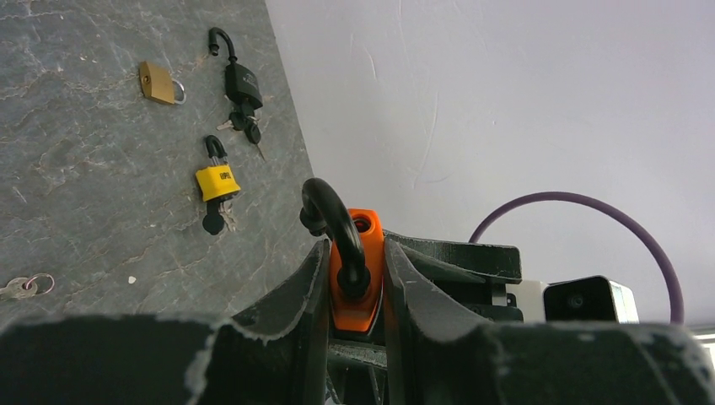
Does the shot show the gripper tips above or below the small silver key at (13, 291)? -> The gripper tips appear above the small silver key at (13, 291) in the shot.
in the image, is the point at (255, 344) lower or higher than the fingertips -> In the image, the point at (255, 344) appears lower than the fingertips.
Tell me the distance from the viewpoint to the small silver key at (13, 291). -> About 230 mm from the camera.
